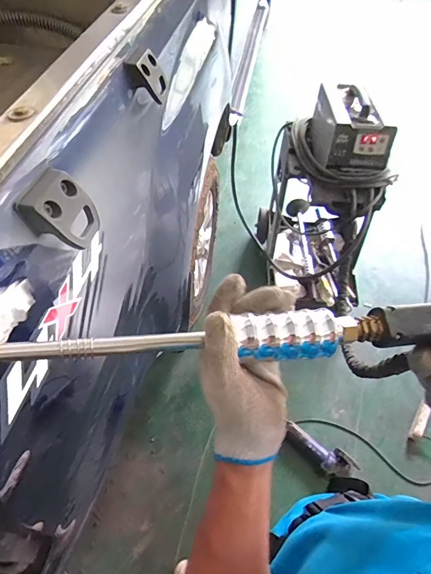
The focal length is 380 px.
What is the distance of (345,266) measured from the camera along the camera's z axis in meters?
1.32

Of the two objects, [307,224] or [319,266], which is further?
[307,224]

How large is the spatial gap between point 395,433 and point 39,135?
5.022 feet

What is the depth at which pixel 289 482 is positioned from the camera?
1.33 meters

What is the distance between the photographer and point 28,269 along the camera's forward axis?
0.41 m

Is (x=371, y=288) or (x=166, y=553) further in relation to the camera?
(x=371, y=288)

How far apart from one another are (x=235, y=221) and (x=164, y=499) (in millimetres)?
1364

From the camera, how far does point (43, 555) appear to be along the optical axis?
23.39 inches

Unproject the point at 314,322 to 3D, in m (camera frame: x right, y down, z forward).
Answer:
(0.091, 0.032, 0.347)

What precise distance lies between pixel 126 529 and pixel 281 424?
1167mm

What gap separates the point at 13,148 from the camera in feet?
1.31

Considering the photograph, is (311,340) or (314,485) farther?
(314,485)

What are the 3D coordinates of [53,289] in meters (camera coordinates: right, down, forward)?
(-0.195, 0.002, 0.456)

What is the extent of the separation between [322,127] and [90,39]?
98.6 centimetres

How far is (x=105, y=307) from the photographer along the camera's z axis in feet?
1.98

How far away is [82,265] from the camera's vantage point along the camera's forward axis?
51.9 cm

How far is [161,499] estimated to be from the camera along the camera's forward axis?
4.240ft

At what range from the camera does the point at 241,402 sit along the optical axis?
316 mm

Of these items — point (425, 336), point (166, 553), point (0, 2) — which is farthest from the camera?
point (0, 2)

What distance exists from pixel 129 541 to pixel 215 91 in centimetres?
151.9

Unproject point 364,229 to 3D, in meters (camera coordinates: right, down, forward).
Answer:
(0.523, -0.201, 1.325)

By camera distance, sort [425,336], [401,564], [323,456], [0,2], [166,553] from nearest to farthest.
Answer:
[401,564]
[425,336]
[166,553]
[323,456]
[0,2]

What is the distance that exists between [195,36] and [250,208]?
3.879 ft
